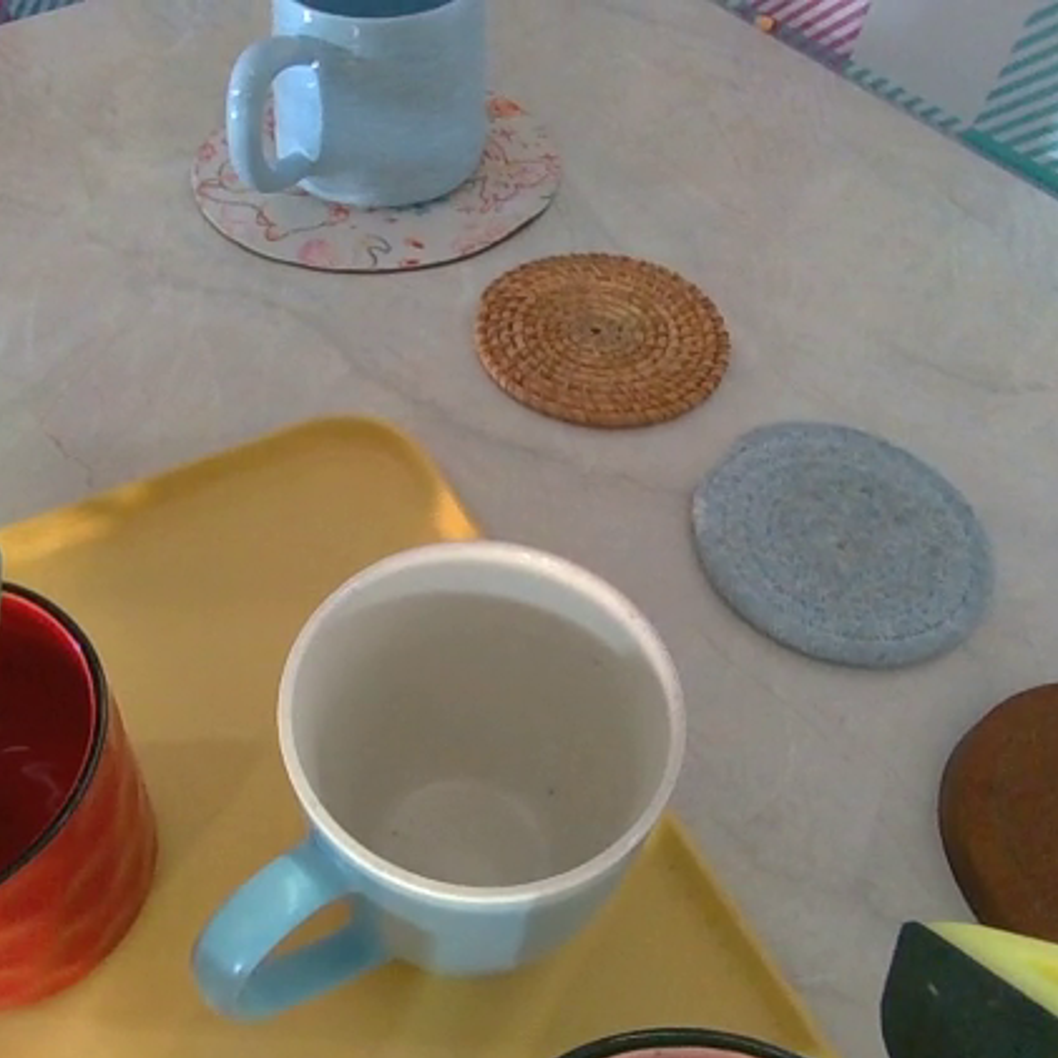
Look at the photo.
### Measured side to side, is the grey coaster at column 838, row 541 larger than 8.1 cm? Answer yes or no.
Yes

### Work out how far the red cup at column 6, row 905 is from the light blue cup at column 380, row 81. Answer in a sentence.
The distance of the red cup at column 6, row 905 from the light blue cup at column 380, row 81 is about 36.7 cm.

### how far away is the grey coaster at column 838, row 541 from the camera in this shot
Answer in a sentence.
From the viewpoint of this photo, the grey coaster at column 838, row 541 is 35.1 cm away.

